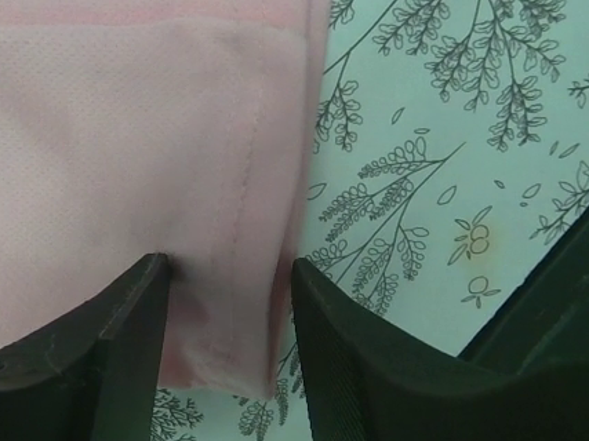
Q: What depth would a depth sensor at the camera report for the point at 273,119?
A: about 13.7 cm
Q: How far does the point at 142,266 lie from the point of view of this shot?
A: about 13.1 cm
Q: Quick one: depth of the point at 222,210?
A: about 14.3 cm
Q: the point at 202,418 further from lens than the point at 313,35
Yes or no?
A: yes
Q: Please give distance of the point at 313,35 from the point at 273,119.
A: about 2.3 cm
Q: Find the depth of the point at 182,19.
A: about 12.6 cm
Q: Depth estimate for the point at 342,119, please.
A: about 14.2 cm
